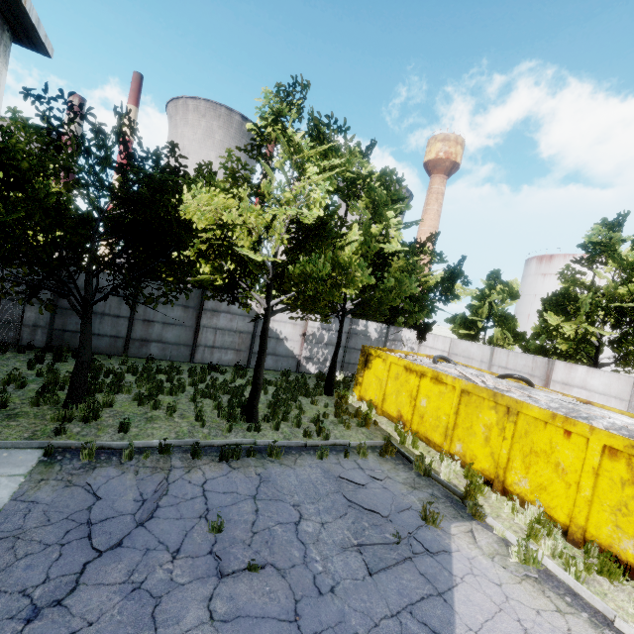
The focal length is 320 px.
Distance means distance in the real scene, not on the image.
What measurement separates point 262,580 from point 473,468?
23.7 ft

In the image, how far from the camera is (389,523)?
6.32 m

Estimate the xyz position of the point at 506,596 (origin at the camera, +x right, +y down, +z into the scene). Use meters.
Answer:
(3.10, 4.57, 5.17)

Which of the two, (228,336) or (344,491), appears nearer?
(344,491)

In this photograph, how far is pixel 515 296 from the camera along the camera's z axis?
21.6m

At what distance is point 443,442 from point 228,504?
23.9 ft

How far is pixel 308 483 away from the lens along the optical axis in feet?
23.6

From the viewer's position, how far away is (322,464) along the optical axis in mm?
8352

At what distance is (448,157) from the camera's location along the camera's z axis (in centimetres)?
6272

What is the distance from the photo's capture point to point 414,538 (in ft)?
20.1

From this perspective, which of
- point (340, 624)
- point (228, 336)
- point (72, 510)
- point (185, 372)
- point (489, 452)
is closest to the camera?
point (340, 624)

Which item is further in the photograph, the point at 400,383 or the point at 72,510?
the point at 400,383

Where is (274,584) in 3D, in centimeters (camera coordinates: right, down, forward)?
(-61, 386, 456)

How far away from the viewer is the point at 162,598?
4055mm

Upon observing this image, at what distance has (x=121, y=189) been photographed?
7.05m

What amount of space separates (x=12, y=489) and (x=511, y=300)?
25628mm

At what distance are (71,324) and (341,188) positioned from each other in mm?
12761

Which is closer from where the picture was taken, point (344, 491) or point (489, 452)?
point (344, 491)

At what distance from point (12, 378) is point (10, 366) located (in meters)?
2.08

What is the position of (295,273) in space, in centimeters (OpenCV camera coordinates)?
(-65, -132, 972)

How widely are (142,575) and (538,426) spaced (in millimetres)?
8759

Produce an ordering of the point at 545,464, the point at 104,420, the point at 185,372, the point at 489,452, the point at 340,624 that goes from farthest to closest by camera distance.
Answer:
the point at 185,372, the point at 489,452, the point at 104,420, the point at 545,464, the point at 340,624

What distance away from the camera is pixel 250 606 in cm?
418
